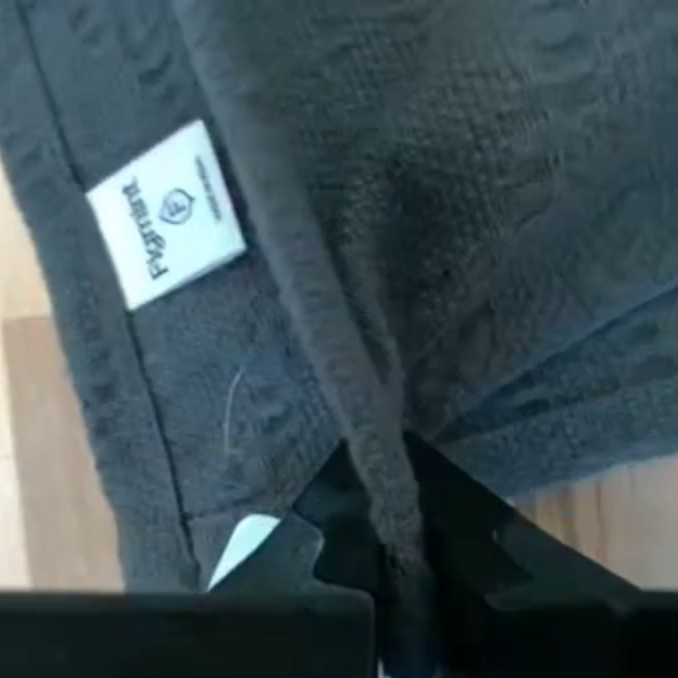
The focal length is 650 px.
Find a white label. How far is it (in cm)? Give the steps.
Position in the image: (159, 203)
Opposite edges: (137, 158), (196, 276)
Size in pixels = sqrt((196 - 137)**2 + (276 - 158)**2) = 132 px
True size ~ 2.8 cm
Distance = focal length * true size / size in pixels = 650 * 2.8 / 132 = 13.8 cm
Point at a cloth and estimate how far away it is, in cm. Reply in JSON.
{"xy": [599, 209], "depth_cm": 11.0}
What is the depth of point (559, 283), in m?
0.110
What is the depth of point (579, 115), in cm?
11.1
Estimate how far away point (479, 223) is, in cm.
11.5
